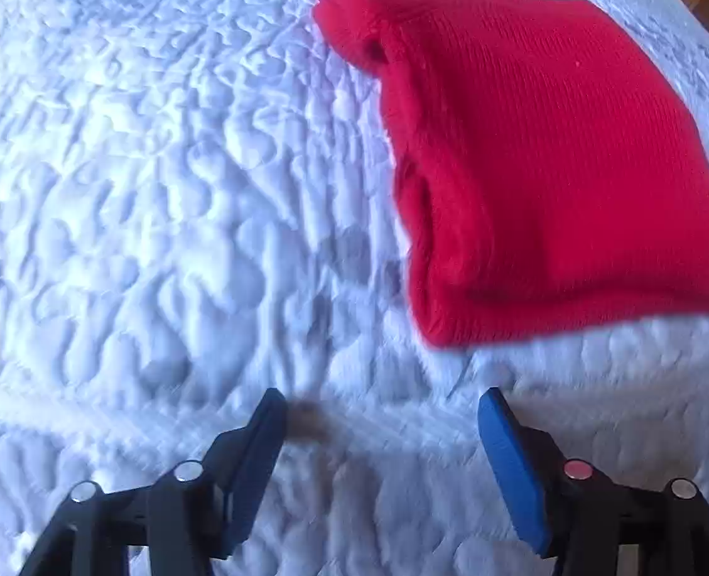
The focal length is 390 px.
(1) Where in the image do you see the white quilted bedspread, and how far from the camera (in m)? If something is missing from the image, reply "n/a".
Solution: <132, 182>, 0.145 meters
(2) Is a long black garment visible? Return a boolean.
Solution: false
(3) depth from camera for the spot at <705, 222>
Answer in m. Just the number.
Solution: 0.155
